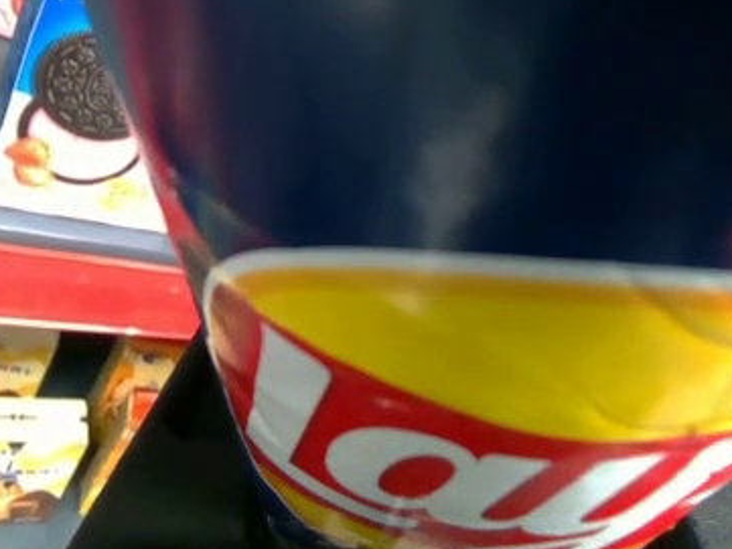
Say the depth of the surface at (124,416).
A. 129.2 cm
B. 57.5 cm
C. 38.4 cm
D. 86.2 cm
B
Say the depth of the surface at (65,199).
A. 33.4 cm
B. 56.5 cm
A
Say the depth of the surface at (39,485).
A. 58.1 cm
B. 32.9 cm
A
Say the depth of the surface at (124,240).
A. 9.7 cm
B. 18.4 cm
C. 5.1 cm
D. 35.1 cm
D
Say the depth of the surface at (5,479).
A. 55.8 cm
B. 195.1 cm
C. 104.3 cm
A
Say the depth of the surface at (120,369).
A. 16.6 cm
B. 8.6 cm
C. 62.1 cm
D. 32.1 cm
C
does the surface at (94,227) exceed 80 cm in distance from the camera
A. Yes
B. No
B
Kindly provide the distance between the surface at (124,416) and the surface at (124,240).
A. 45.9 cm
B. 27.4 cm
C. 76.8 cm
B
